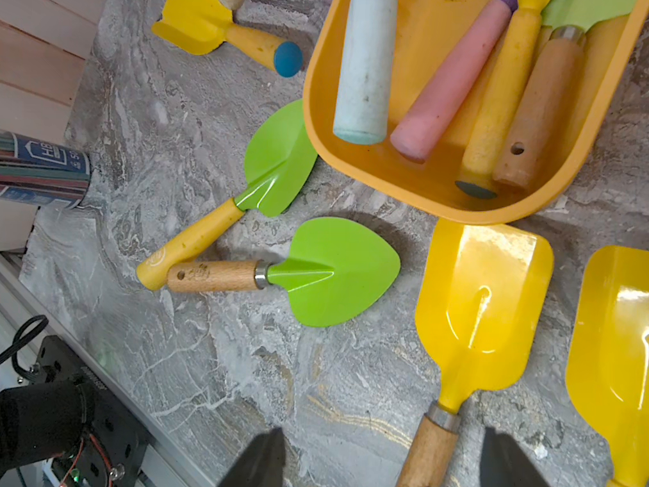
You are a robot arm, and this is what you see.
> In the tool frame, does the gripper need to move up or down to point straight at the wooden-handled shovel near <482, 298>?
For pointing at the wooden-handled shovel near <482, 298>, the required vertical shift in the tool frame is down.
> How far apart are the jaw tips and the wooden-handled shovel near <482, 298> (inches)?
The fingertips are 6.4 in from the wooden-handled shovel near <482, 298>.
